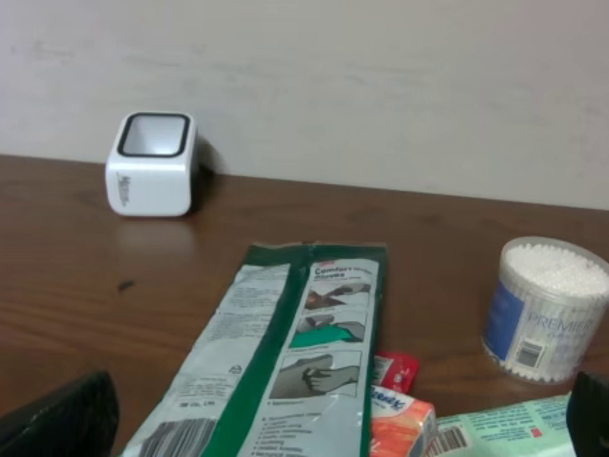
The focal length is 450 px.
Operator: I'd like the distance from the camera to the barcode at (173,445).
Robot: About 22.5 centimetres from the camera.
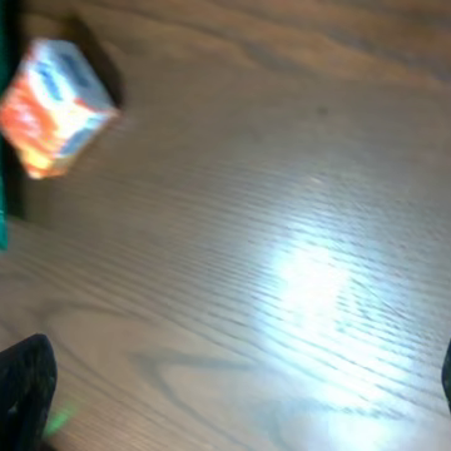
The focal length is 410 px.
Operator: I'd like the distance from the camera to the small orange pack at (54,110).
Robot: About 23.4 centimetres from the camera.
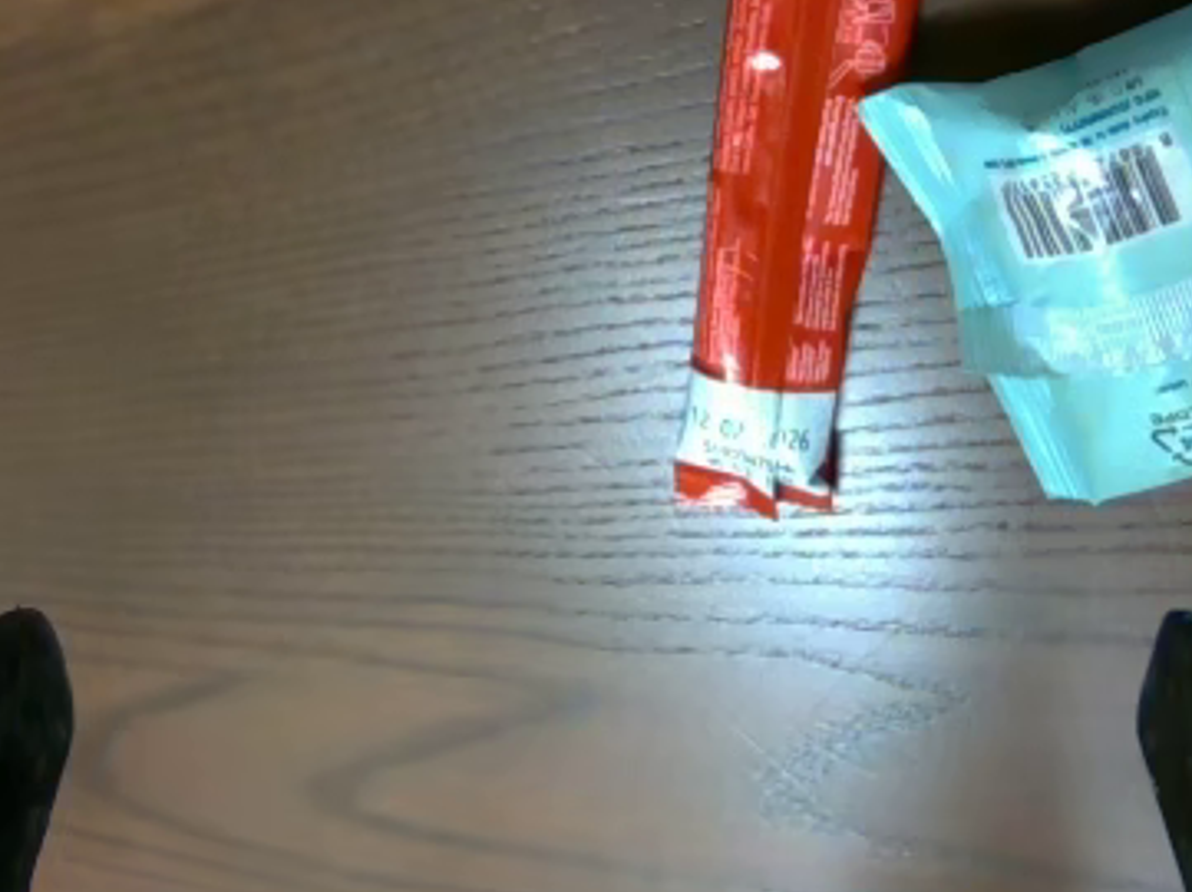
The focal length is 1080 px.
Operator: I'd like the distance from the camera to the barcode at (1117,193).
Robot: About 15.6 centimetres from the camera.
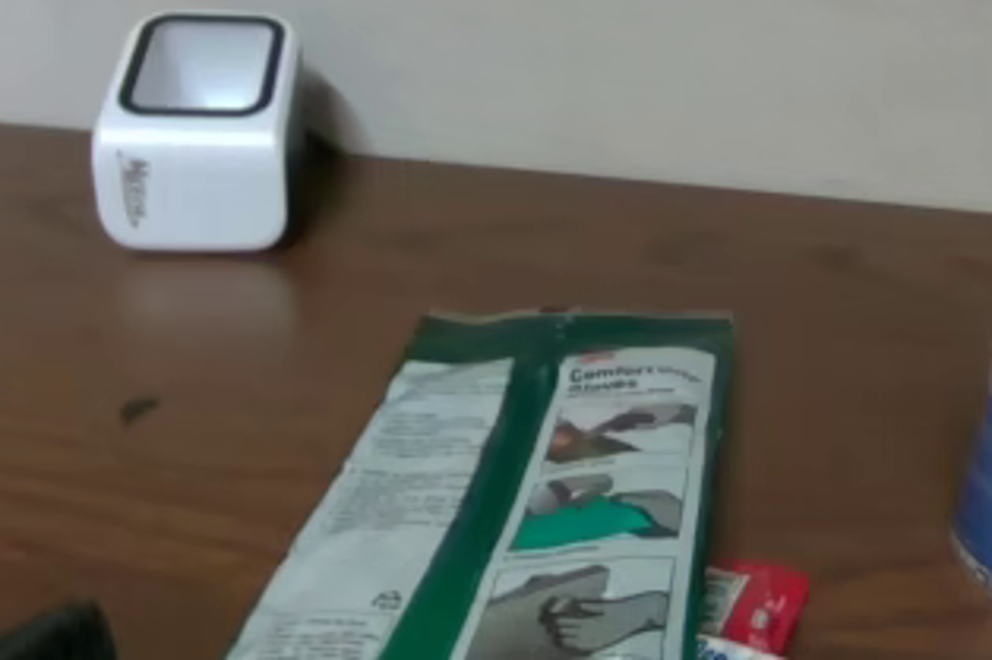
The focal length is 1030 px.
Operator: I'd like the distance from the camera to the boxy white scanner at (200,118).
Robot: About 48.0 centimetres from the camera.
